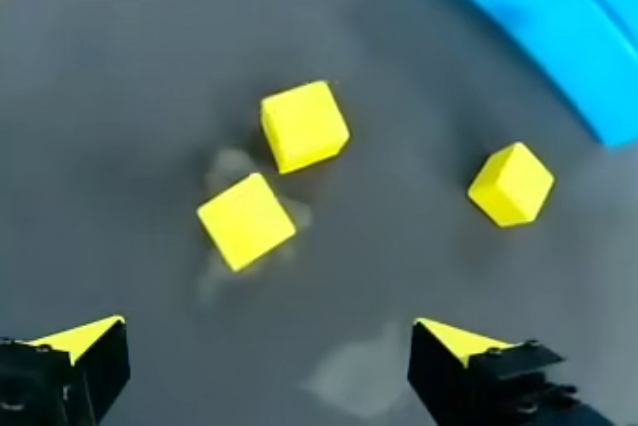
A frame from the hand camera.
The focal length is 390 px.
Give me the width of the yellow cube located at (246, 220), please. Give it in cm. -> 3.1
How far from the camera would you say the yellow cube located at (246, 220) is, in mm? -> 161
